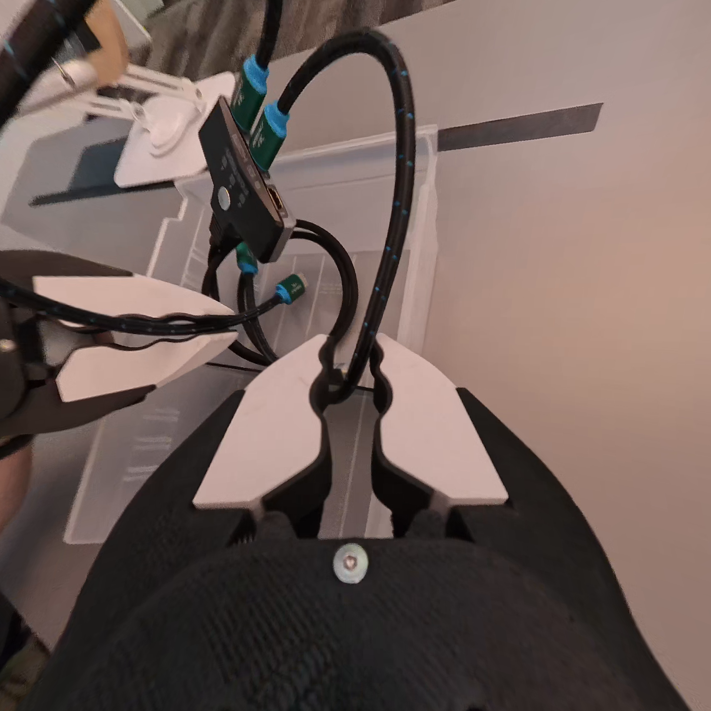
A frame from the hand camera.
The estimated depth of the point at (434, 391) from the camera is 9.3 centimetres.
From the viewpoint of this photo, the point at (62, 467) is 39.0 centimetres away.
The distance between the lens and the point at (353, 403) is 25.1 centimetres.
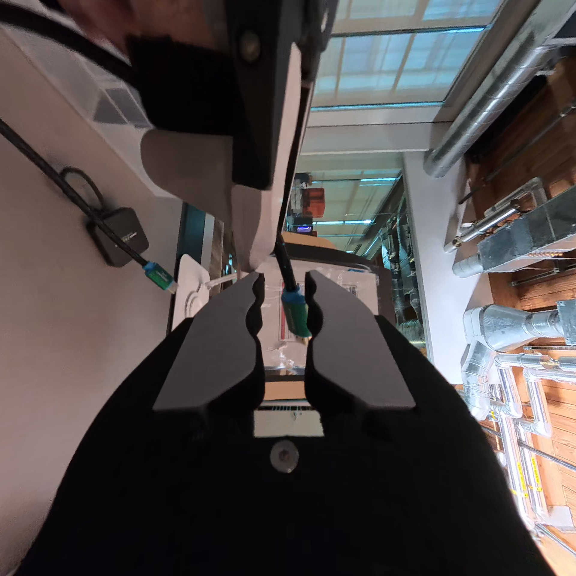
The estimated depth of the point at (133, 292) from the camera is 35.4 centimetres.
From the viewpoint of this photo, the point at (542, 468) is 238.4 centimetres away.
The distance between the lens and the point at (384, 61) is 256.2 centimetres.
